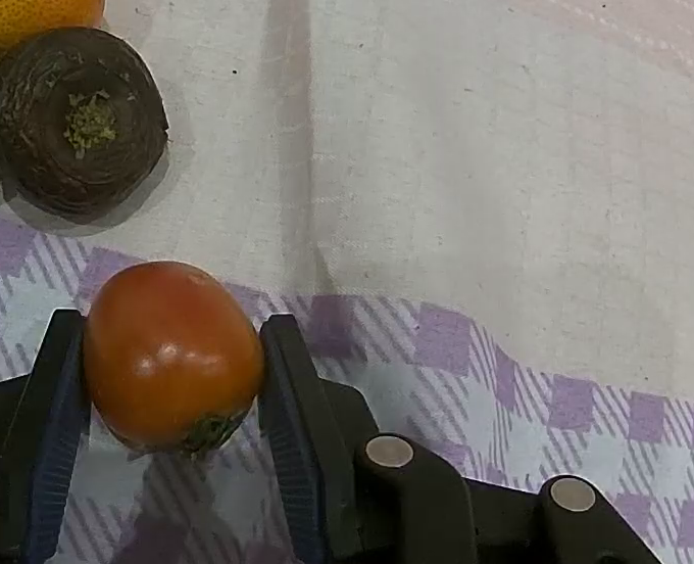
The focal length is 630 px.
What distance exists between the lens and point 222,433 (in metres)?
0.11

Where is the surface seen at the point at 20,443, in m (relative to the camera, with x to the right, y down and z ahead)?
(-0.043, 0.024, 0.077)

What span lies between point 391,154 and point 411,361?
5.5 centimetres

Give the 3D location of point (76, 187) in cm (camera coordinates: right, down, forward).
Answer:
(-5.4, -1.8, 11.6)

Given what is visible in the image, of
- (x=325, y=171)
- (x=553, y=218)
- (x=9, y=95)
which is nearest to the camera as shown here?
(x=9, y=95)

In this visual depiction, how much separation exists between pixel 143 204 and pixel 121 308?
0.04 m

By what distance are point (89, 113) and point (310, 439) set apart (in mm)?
77

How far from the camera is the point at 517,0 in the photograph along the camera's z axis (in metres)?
0.19

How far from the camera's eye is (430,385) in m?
0.12

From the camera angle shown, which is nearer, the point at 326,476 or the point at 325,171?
the point at 326,476

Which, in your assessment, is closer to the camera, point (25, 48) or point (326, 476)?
point (326, 476)

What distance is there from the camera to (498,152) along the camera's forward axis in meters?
0.17

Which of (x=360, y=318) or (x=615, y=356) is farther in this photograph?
(x=615, y=356)

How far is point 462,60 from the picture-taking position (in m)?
0.17

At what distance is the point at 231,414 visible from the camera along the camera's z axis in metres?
0.11

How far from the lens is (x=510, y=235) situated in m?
0.16

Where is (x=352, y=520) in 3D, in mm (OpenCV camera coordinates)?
(2, 31, 78)

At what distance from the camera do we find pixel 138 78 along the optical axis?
0.12 m

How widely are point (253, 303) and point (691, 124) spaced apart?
169 millimetres

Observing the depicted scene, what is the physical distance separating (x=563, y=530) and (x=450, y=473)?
18 mm

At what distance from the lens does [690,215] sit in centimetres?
18.2

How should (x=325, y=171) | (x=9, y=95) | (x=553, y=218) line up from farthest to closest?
(x=553, y=218), (x=325, y=171), (x=9, y=95)
